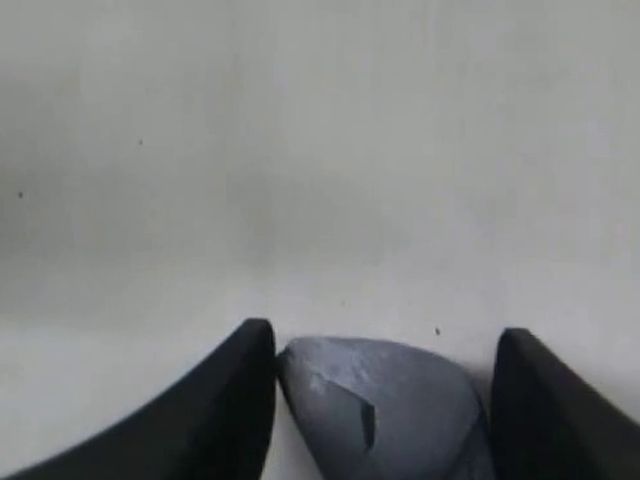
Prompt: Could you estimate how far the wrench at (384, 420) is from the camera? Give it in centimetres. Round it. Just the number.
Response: 11

